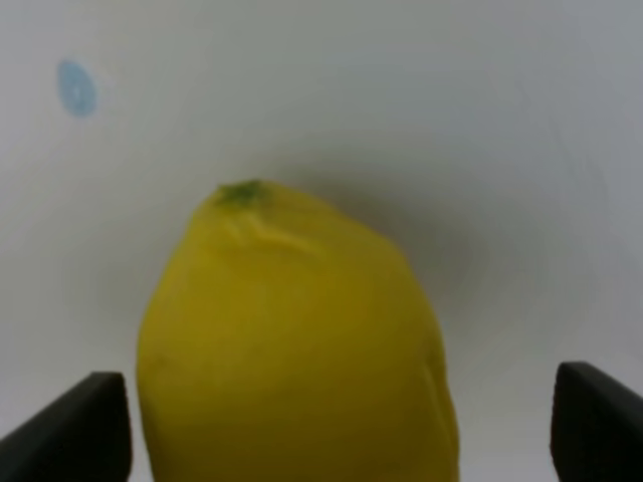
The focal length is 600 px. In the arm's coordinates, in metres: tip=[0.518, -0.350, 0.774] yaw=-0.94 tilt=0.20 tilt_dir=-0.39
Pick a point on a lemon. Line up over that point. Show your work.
Lemon: at (297, 340)
Spot straight below the gripper: (344, 400)
Error right in the image ≈ -0.011 m
Error up in the image ≈ 0.019 m
Image right, in the arm's axes = (cos(yaw), sin(yaw)) = (cos(-0.94), sin(-0.94)) = (0.590, -0.808)
Image up, in the arm's axes = (-sin(yaw), cos(yaw)) = (0.808, 0.590)
Move = error right × image right + error up × image up = -0.011 × (0.590, -0.808) + 0.019 × (0.808, 0.590) = (0.009, 0.020) m
Target = tip + move = (0.518, -0.350) + (0.009, 0.020) = (0.527, -0.330) m
Length of the move = √(0.009² + 0.020²) = 0.022 m
Already lined up (within 0.02 m)? 0.022 ≥ 0.02, so no
